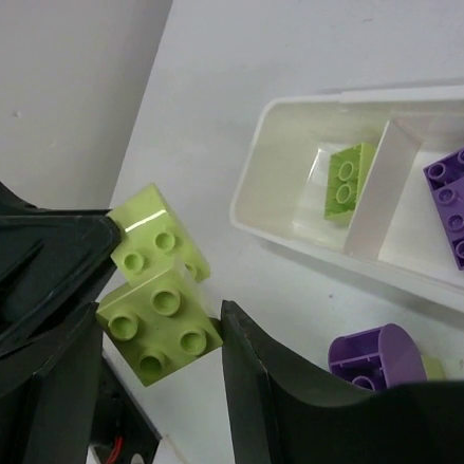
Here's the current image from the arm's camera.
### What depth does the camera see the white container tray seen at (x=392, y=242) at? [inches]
Looking through the camera, the white container tray seen at (x=392, y=242) is about 10.5 in away.

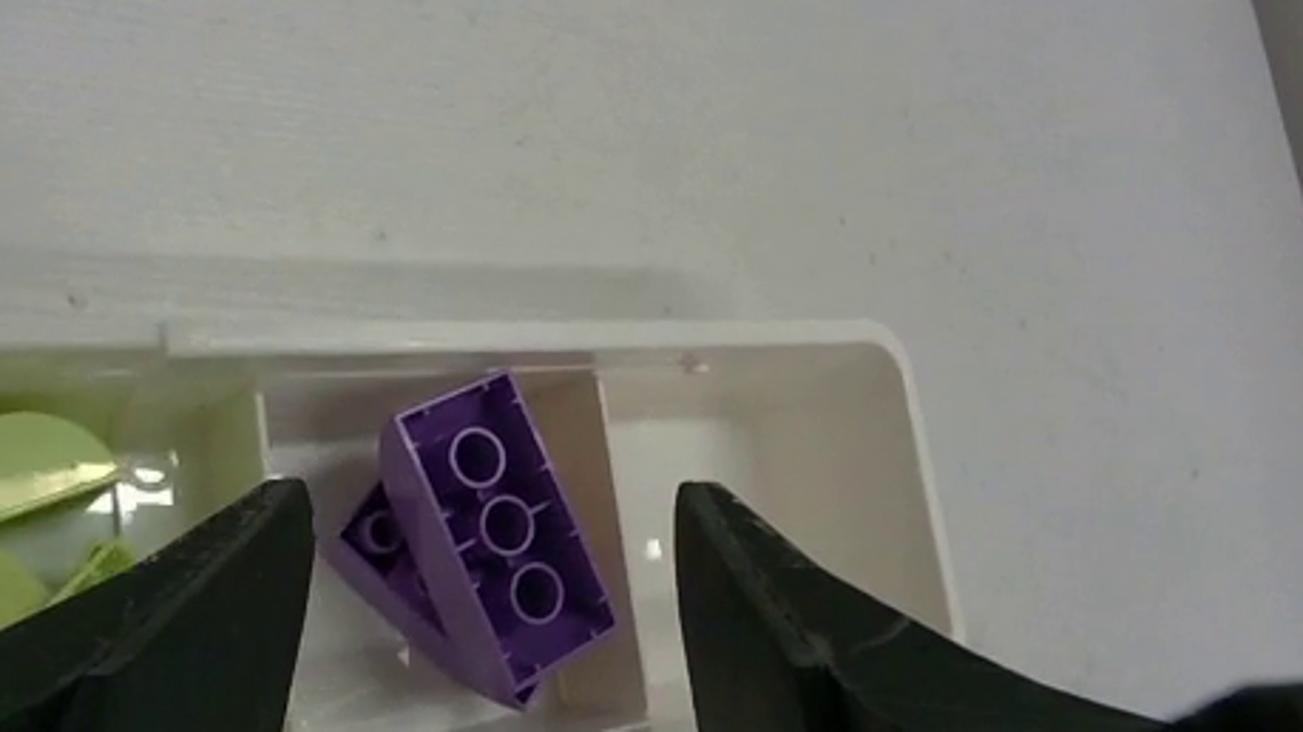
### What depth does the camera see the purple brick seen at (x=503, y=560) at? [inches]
Looking through the camera, the purple brick seen at (x=503, y=560) is about 9.5 in away.

